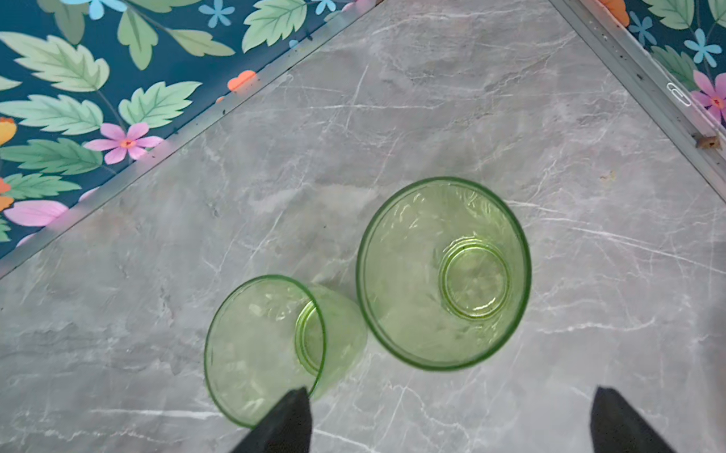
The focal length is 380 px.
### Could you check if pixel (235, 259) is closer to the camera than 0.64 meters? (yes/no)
yes

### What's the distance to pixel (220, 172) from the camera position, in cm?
41.9

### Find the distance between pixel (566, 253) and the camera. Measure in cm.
27.6

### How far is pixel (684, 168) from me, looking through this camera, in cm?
24.9

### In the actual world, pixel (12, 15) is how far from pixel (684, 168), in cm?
51.6

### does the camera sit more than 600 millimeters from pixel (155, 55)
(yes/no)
no

